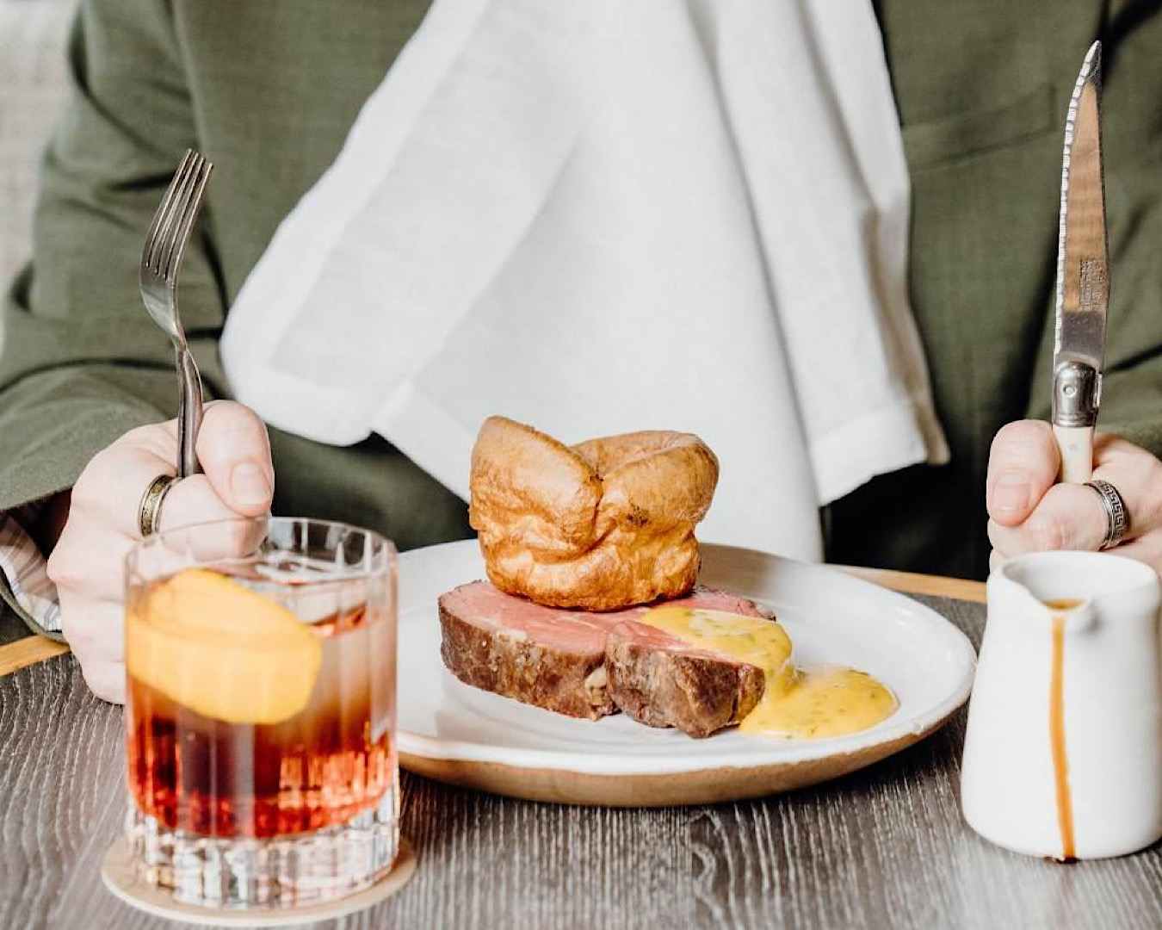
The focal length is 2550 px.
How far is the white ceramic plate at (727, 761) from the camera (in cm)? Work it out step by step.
Edges: (397, 668), (974, 682)
Physical size ≈ 18.6 cm
Apparent size = √((974 − 397)² + (682 − 668)²) = 577 px
Depth = focal length × physical size / apparent size = 2550 × 18.6 / 577 = 82.2 cm
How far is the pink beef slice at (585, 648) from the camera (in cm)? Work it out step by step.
Edges: (442, 658), (763, 671)
Physical size ≈ 10.6 cm
Apparent size = √((763 − 442)² + (671 − 658)²) = 321 px
Depth = focal length × physical size / apparent size = 2550 × 10.6 / 321 = 84.2 cm
